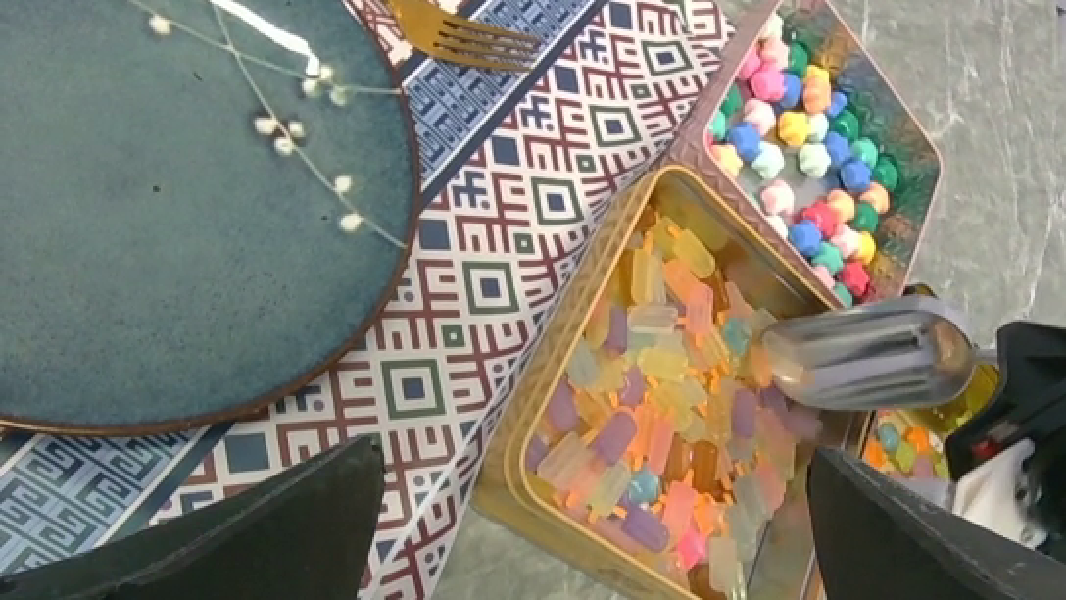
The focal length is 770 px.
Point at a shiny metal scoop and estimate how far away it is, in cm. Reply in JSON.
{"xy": [894, 353], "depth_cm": 38.9}
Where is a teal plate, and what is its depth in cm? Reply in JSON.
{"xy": [210, 150], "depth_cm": 29.1}
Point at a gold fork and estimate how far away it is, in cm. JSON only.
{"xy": [455, 40], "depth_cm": 36.9}
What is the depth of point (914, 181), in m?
0.55
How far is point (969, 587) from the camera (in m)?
0.08
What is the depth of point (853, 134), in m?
0.53
